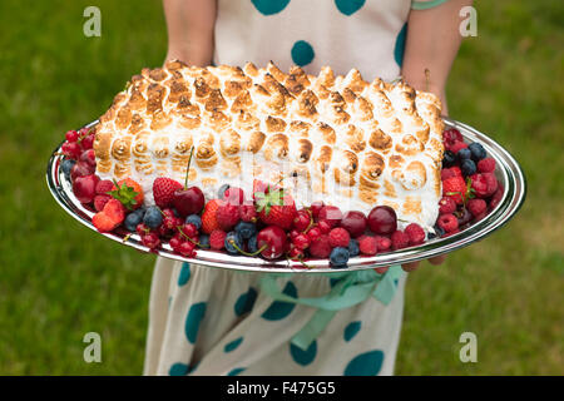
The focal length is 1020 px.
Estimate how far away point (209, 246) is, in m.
0.924
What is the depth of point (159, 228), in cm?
92.5
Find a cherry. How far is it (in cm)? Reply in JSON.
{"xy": [272, 242], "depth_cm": 90.1}
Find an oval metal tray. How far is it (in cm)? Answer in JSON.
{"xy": [321, 266], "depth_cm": 90.5}
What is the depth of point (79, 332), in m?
1.502
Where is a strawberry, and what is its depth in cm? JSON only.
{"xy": [276, 208], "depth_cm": 91.2}
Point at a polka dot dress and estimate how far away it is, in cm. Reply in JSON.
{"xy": [261, 326], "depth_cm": 112.9}
